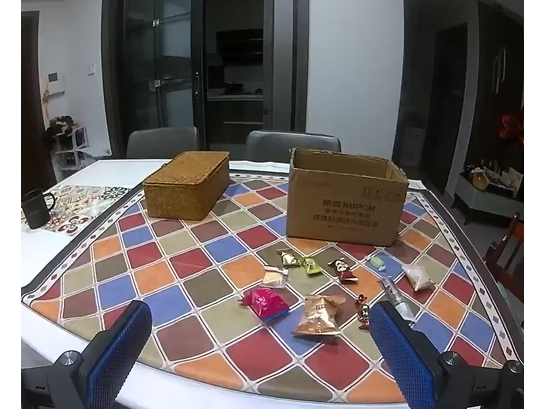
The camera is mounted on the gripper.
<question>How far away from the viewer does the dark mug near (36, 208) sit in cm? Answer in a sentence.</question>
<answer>It's 52.8 centimetres away.</answer>
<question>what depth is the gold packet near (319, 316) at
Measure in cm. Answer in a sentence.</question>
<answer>The camera is 32.4 centimetres from the gold packet near (319, 316).</answer>
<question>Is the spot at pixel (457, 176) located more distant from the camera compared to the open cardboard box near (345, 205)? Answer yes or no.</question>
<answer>Yes</answer>
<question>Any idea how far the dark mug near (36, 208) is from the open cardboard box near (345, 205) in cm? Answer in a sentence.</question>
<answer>I get 81.4 centimetres.</answer>
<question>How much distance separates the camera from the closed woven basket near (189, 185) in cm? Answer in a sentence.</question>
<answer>It's about 55.6 centimetres away.</answer>
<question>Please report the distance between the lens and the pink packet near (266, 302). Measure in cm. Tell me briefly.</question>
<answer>34.5 centimetres or so.</answer>
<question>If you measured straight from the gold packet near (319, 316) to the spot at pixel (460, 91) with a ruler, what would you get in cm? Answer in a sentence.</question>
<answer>The distance is about 313.5 centimetres.</answer>
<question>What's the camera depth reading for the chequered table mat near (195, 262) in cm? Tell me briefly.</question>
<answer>Roughly 46.3 centimetres.</answer>
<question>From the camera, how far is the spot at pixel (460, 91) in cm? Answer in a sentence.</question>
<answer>That's 220.2 centimetres.</answer>
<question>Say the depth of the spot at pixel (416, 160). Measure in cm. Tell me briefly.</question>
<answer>342.3 centimetres.</answer>
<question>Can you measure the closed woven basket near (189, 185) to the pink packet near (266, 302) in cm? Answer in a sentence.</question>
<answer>My estimate is 32.6 centimetres.</answer>
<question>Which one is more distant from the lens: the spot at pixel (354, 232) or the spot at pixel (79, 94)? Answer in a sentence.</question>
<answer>The spot at pixel (79, 94) is deeper.</answer>
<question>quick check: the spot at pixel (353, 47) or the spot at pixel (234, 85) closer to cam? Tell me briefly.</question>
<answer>The spot at pixel (353, 47), it seems.</answer>
